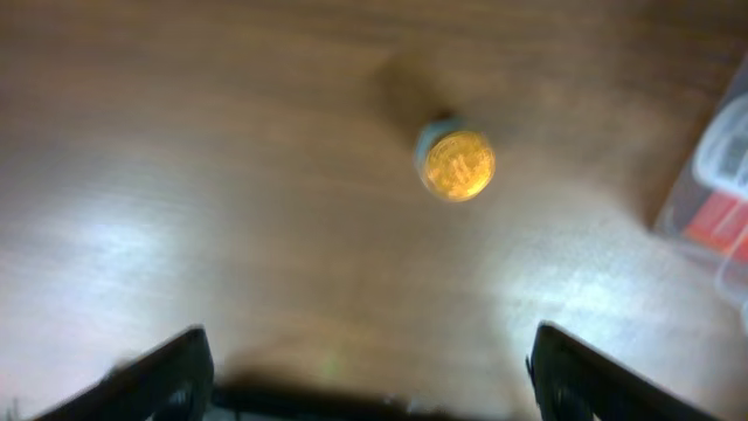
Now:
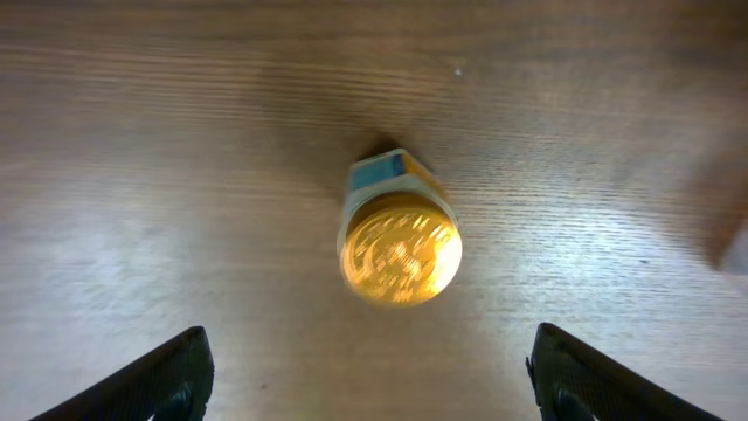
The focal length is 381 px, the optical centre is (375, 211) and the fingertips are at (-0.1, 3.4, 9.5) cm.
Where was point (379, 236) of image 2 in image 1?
[447, 149]
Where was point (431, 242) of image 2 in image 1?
[477, 158]
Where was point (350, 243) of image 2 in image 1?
[427, 153]
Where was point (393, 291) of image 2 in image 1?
[447, 189]
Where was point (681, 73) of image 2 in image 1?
[629, 95]
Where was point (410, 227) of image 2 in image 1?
[466, 147]
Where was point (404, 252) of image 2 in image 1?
[460, 162]
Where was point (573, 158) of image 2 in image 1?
[560, 142]
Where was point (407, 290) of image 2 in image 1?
[455, 190]
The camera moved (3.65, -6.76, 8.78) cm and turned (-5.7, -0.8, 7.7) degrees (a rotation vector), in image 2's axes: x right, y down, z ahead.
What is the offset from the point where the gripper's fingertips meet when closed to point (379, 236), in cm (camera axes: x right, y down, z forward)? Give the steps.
Same point in image 1: (447, 149)
Lens distortion: small
With the camera's turn undone = (447, 149) rotated by (5.7, 0.8, -7.7) degrees = (442, 99)
Disparity in y = 99 − 236 = -137 px
Pixels from centre = 99 − 211 = -112 px
Depth = (focal length × move down − pixels from centre × move ahead) ÷ disparity = (381 × (-6.76) − (-112) × 8.78) ÷ (-137) = (-2575.56 − (-983.36)) ÷ (-137) = -1592.2 ÷ (-137) = 11.6 cm
Right of the camera = (x − centre x) × depth ÷ focal length = (379 − 375) × 11.6 ÷ 381 = 0.1 cm
Down from the camera = (y − centre y) × depth ÷ focal length = (236 − 211) × 11.6 ÷ 381 = 0.8 cm
From the fingertips = (right, down, depth) − fingertips = (0.1, 0.8, 11.6) − (-0.1, 3.4, 9.5) = (0.2, -2.6, 2.1) cm
Between the fingers? no
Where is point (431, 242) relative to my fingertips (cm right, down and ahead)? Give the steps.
Same point in image 1: (477, 158)
Lens distortion: small
With the camera's turn undone = (477, 158) rotated by (5.7, 0.8, -7.7) degrees = (474, 105)
Disparity in y = 105 − 242 = -137 px
Pixels from centre = 105 − 211 = -106 px
Depth = (focal length × move down − pixels from centre × move ahead) ÷ disparity = (381 × (-6.76) − (-106) × 8.78) ÷ (-137) = (-2575.56 − (-930.68)) ÷ (-137) = -1644.88 ÷ (-137) = 12.0 cm
Right of the camera = (x − centre x) × depth ÷ focal length = (431 − 375) × 12.0 ÷ 381 = 1.8 cm
Down from the camera = (y − centre y) × depth ÷ focal length = (242 − 211) × 12.0 ÷ 381 = 1.0 cm
From the fingertips = (right, down, depth) − fingertips = (1.8, 1.0, 12.0) − (-0.1, 3.4, 9.5) = (1.9, -2.4, 2.5) cm
Between the fingers? no
